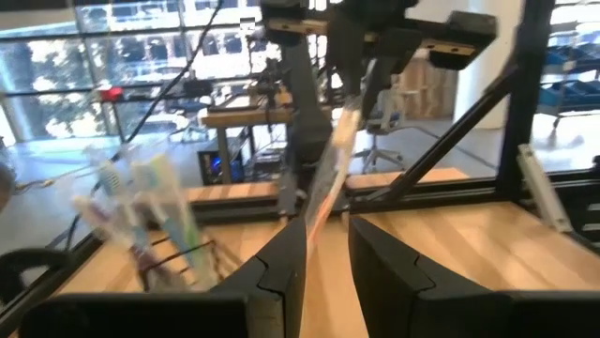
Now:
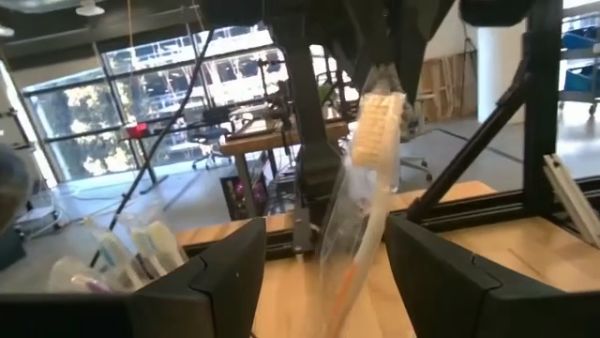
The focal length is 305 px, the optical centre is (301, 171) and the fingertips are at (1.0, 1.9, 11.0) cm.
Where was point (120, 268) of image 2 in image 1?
[118, 202]
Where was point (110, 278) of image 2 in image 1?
[109, 208]
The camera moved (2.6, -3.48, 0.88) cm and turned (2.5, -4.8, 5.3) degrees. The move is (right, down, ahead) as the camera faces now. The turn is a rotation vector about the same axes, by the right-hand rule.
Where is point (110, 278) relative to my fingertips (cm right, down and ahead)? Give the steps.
In image 1: (109, 208)
Lens distortion: small
With the camera's turn undone = (109, 208) rotated by (-2.5, 4.8, -5.3) degrees = (146, 235)
Shift in y = 235 - 278 = -43 px
Pixels from centre = 235 - 171 = 64 px
Depth = (focal length * move down - pixels from centre * move ahead) / shift = (305 * (-3.48) - 64 * 0.88) / (-43) = (-1061.4 - 56.32) / (-43) = -1117.72 / (-43) = 26.0 cm
Right of the camera: about -16.6 cm
Down from the camera: about 9.2 cm
From the fingertips = (right, down, depth) - fingertips = (-16.6, 9.2, 26.0) - (1.0, 1.9, 11.0) = (-17.6, 7.3, 15.0) cm
Between the fingers? no
